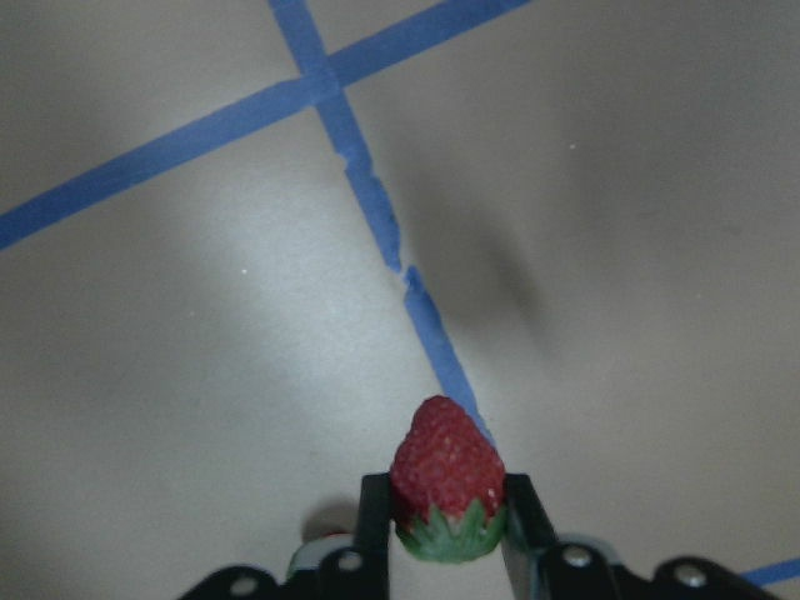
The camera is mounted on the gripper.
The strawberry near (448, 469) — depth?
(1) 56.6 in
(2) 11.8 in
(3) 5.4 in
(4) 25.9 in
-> (3) 5.4 in
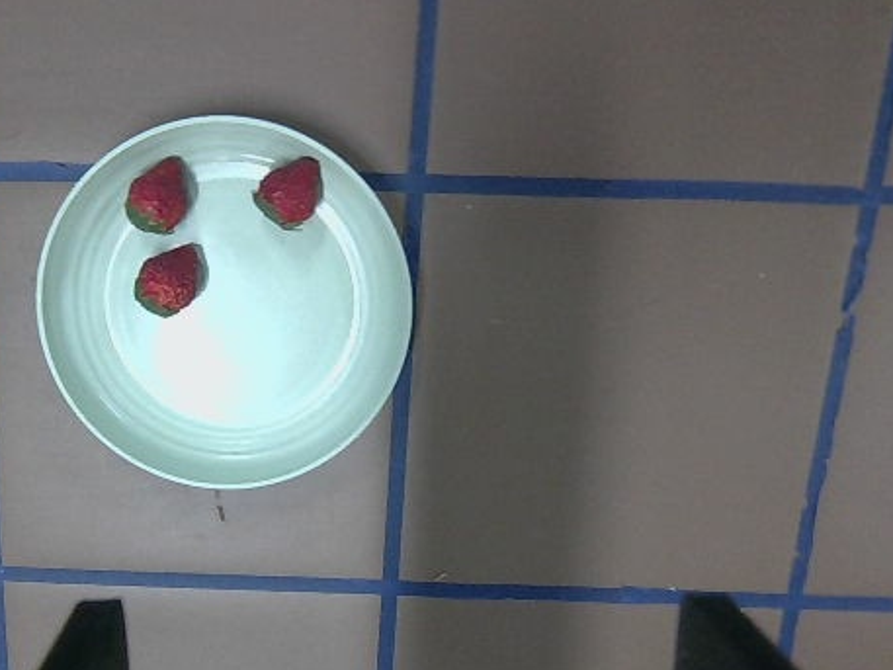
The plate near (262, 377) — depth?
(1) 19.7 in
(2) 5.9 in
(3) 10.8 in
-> (1) 19.7 in
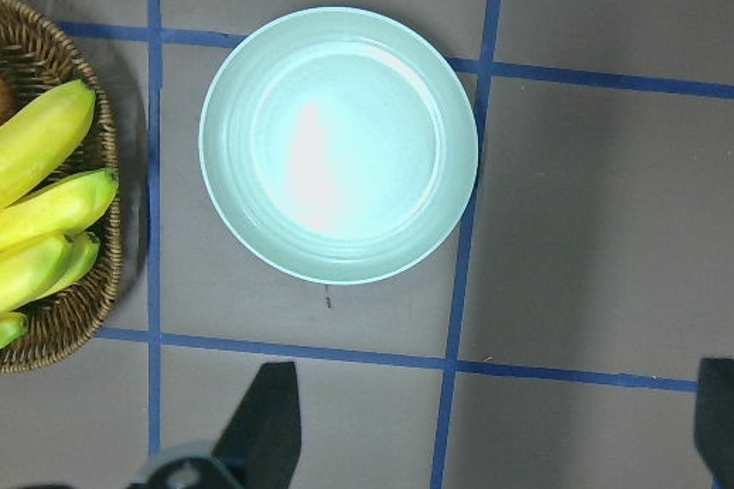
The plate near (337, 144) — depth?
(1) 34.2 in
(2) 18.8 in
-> (2) 18.8 in
